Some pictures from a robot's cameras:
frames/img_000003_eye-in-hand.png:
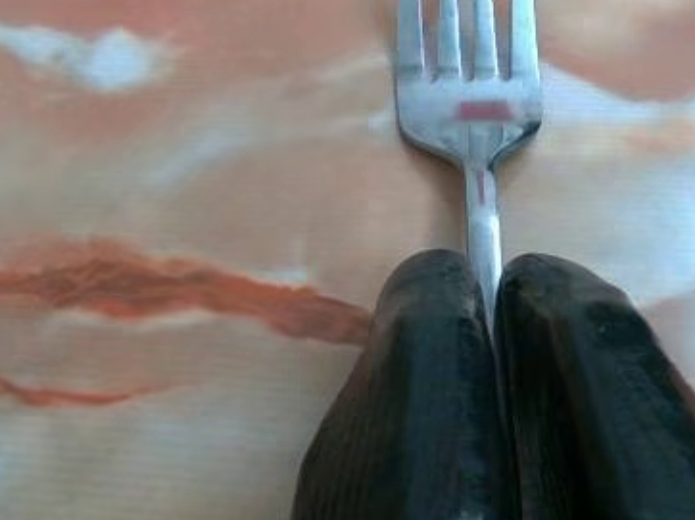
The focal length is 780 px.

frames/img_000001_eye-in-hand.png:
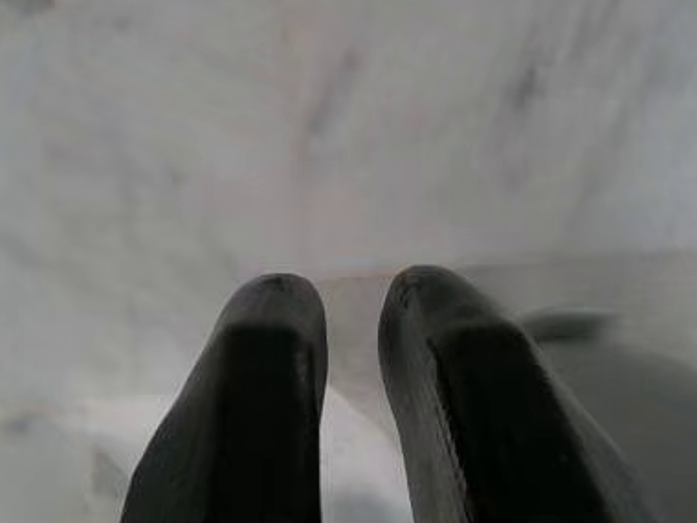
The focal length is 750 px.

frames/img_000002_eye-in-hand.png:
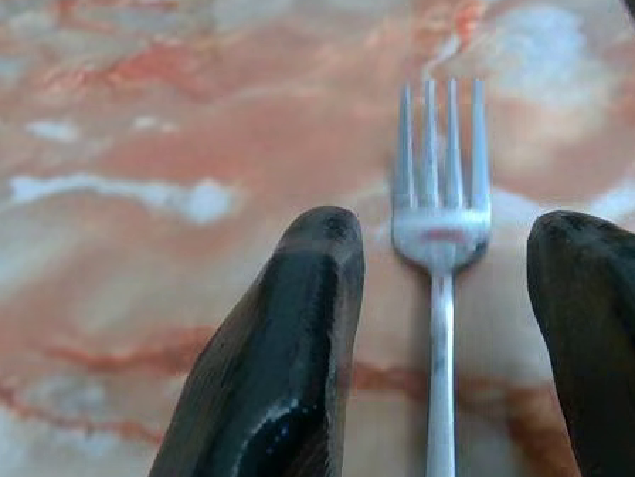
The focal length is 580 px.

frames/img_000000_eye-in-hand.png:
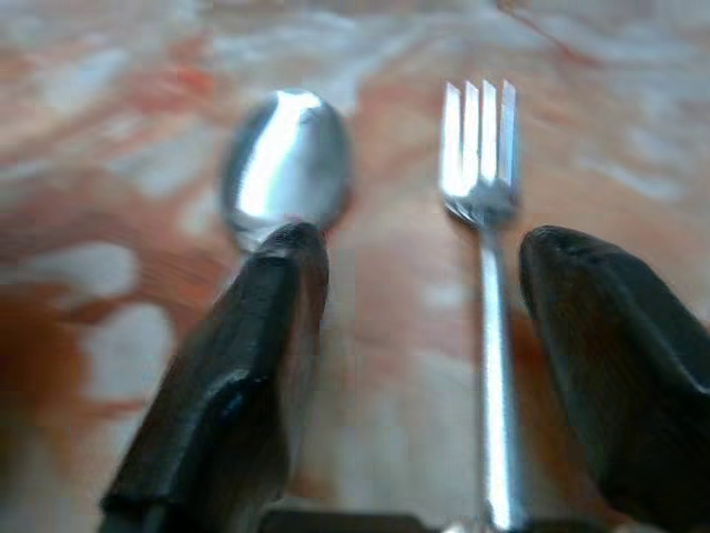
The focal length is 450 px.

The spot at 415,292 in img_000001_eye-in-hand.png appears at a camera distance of 9.0 centimetres.
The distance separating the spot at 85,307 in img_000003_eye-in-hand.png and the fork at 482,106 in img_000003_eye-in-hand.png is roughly 7.0 centimetres.
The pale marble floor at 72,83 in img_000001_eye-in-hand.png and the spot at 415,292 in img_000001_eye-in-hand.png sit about 70.5 centimetres from each other.
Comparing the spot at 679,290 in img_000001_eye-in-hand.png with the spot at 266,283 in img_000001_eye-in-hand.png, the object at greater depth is the spot at 679,290 in img_000001_eye-in-hand.png.
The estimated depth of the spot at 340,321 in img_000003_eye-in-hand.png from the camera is 11.0 centimetres.
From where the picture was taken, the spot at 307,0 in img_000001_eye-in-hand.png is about 69.1 centimetres away.
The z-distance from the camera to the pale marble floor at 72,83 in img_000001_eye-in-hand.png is 71.2 centimetres.
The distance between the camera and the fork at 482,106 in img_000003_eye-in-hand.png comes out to 12.8 centimetres.
